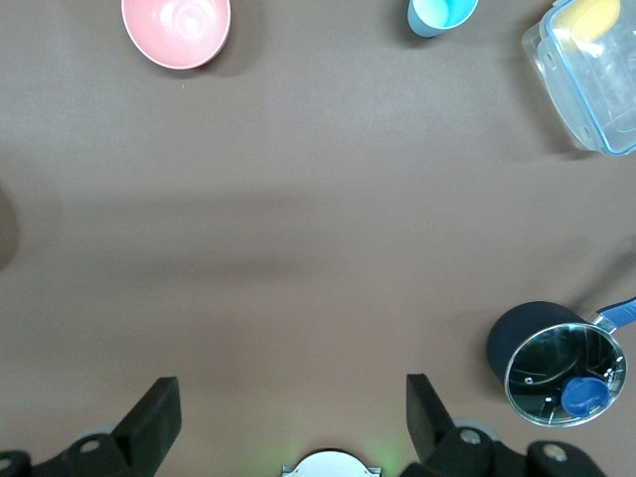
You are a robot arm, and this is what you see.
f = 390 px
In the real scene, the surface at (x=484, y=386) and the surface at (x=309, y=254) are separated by 38 cm, point to point.
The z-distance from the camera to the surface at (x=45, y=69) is 55 cm.
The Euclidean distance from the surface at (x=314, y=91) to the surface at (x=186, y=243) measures 30 cm.
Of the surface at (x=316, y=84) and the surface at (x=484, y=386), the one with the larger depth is the surface at (x=484, y=386).
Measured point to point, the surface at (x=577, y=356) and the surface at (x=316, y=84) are 56 cm apart.
